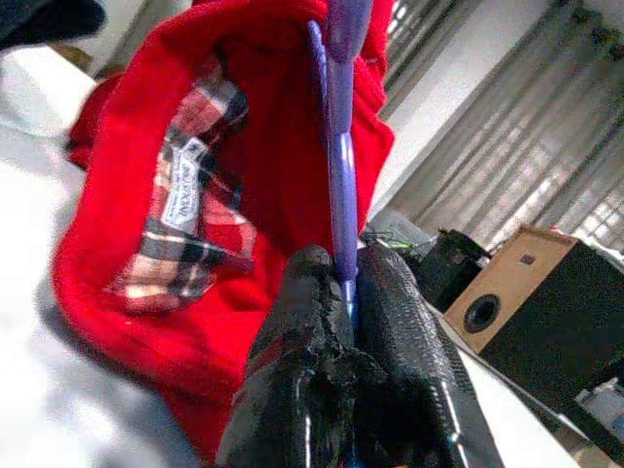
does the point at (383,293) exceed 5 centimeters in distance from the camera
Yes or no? Yes.
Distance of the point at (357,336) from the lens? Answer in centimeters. 7.1 centimeters.
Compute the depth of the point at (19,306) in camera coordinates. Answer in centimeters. 14.8 centimeters.
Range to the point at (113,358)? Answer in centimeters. 15.1 centimeters.
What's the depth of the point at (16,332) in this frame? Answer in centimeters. 13.7 centimeters.
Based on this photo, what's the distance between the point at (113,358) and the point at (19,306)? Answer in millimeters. 40 millimeters.
